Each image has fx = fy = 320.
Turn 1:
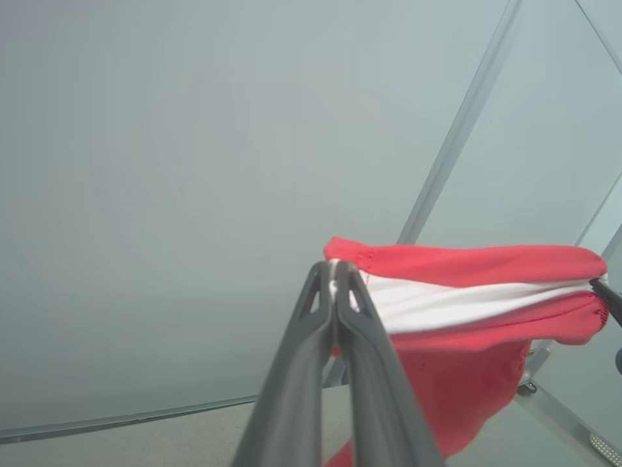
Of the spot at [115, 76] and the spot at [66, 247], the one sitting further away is the spot at [66, 247].
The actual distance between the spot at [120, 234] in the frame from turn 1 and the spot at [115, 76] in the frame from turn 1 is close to 20.5cm.
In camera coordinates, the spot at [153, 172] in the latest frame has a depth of 43.9cm.
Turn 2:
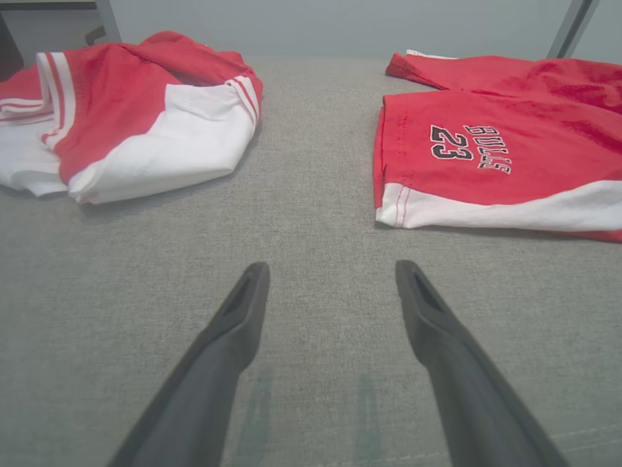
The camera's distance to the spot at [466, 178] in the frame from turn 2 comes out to 21.5cm.
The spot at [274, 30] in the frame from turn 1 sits 41.4cm from the camera.
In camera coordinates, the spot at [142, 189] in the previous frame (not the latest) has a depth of 44.3cm.
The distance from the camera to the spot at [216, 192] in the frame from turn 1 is 48.3cm.
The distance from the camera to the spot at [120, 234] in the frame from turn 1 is 45.8cm.
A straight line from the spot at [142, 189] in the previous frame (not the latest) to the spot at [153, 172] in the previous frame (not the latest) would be 2.9cm long.
